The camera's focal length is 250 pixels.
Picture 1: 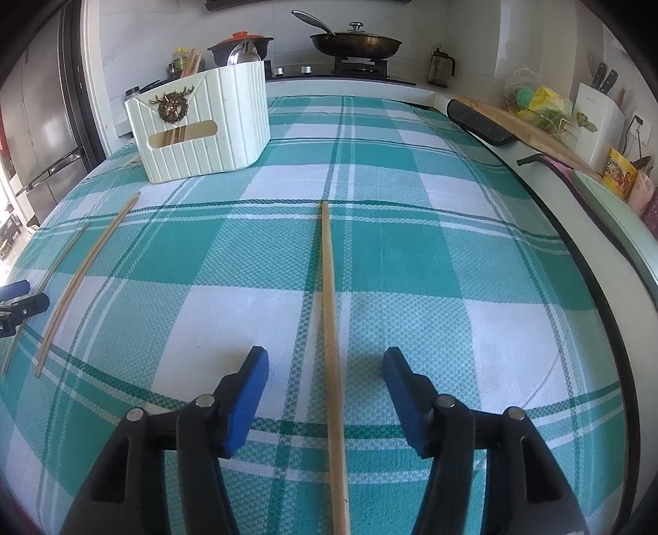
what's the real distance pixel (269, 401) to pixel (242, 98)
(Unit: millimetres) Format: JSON {"result_mm": 268}
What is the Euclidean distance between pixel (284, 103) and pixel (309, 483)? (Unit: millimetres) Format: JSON {"result_mm": 675}
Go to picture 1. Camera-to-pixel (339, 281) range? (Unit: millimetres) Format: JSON {"result_mm": 155}
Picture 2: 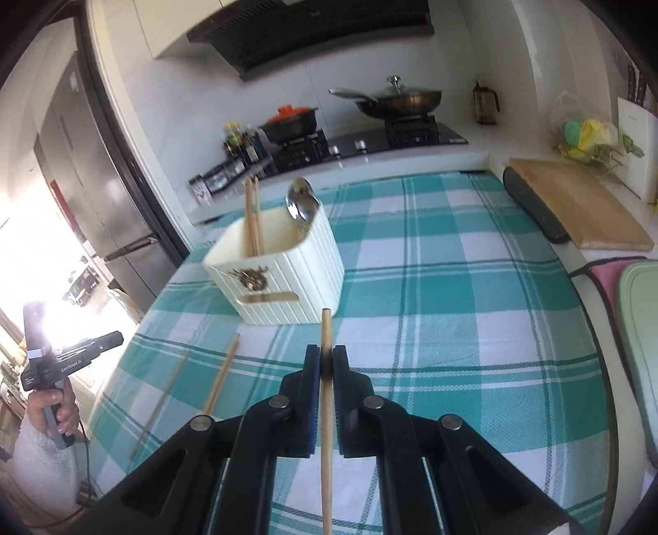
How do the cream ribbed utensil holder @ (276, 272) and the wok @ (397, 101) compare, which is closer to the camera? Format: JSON {"result": "cream ribbed utensil holder"}
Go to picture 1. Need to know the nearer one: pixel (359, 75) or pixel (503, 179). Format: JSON {"result": "pixel (503, 179)"}
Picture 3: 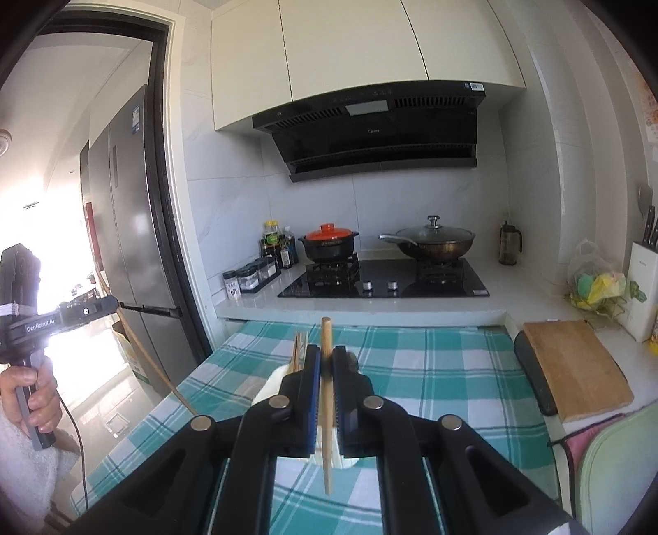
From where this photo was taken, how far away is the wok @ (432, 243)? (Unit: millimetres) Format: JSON {"result_mm": 772}
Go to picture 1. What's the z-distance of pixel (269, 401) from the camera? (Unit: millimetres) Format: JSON {"result_mm": 110}
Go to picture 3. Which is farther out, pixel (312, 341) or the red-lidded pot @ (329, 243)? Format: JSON {"result": "red-lidded pot @ (329, 243)"}
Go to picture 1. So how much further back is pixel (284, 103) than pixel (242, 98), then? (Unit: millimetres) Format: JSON {"result_mm": 297}
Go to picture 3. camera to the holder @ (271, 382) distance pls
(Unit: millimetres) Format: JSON {"result_mm": 404}
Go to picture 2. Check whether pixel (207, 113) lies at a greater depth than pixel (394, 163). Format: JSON {"result": true}
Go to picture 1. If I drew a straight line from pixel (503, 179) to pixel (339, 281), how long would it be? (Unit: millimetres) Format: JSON {"result_mm": 303}
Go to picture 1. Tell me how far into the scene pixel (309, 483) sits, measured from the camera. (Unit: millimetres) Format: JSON {"result_mm": 85}
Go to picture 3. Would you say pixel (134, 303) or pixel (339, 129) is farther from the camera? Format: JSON {"result": "pixel (134, 303)"}
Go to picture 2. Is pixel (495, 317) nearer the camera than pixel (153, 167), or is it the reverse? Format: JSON {"result": "pixel (495, 317)"}
